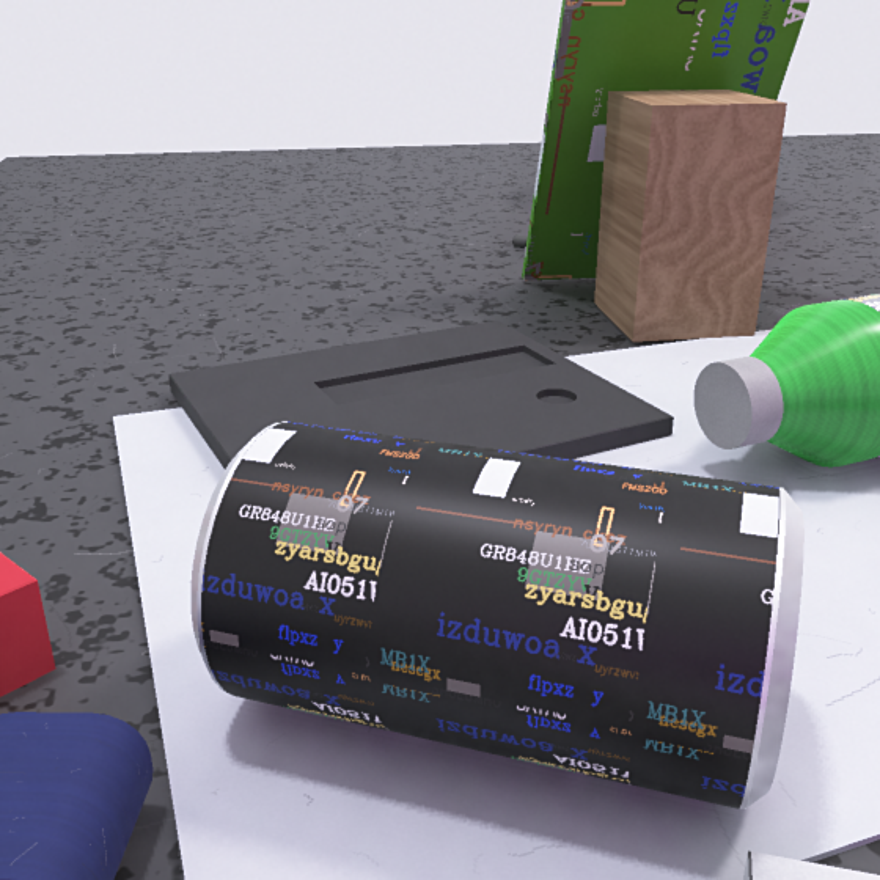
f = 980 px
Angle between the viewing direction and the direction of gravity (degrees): 65°
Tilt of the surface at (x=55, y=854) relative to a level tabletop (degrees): 29°
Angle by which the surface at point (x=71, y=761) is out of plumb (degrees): 83°
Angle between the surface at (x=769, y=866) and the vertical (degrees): 90°
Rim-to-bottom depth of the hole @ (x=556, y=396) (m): 0.003m
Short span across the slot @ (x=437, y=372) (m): 0.027m
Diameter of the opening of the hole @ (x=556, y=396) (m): 0.016m
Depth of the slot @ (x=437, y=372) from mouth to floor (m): 0.003m
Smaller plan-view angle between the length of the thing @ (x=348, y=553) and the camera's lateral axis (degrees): 18°
